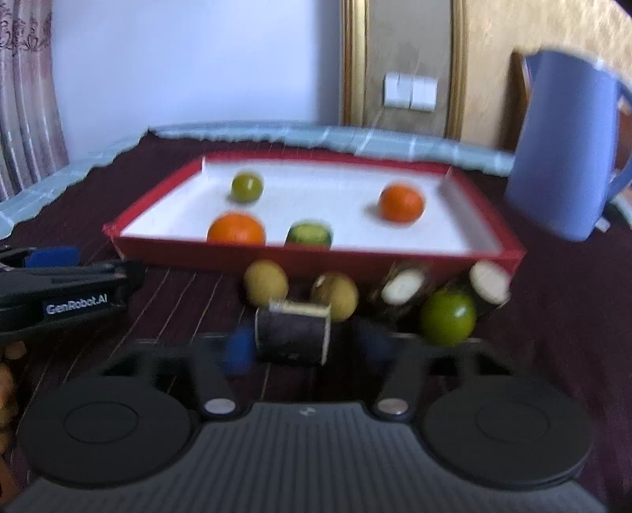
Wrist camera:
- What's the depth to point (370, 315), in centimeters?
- 17.4 cm
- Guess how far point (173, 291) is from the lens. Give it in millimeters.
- 192 mm
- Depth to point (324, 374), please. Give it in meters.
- 0.143 m
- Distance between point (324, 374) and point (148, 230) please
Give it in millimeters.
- 208 mm
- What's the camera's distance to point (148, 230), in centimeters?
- 25.0 cm
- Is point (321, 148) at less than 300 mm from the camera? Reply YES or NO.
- NO
